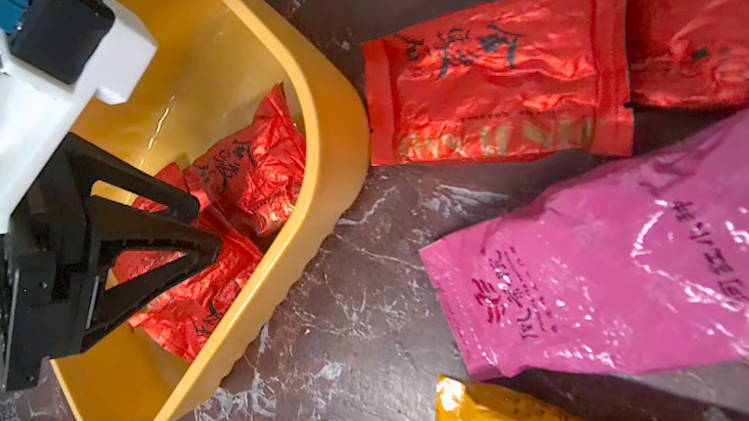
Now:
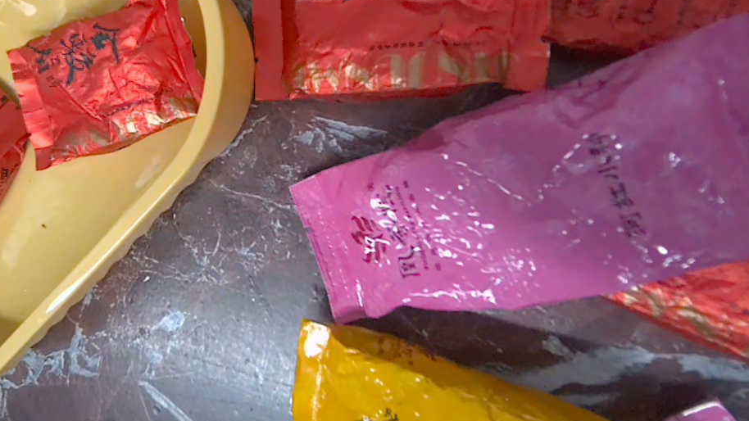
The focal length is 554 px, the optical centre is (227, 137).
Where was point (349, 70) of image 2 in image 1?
[445, 139]
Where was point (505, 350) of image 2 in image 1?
[660, 419]
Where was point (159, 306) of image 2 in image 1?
[319, 357]
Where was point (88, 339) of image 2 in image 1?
[265, 383]
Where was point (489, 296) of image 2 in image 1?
[606, 359]
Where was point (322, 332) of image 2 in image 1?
[456, 388]
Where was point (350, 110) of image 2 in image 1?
[470, 176]
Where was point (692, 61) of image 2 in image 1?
out of view
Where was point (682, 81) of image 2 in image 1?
out of view
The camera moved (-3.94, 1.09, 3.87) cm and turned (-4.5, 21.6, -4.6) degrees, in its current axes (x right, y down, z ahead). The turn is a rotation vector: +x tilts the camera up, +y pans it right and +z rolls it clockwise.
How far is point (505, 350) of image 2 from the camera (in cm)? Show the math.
In image 1: (660, 419)
Lens distortion: small, but non-square pixels can throw off triangulation
Estimated depth ≈ 19.8 cm
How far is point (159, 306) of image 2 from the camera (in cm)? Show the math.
In image 1: (319, 357)
Lens distortion: small, but non-square pixels can throw off triangulation
Estimated depth ≈ 25.2 cm
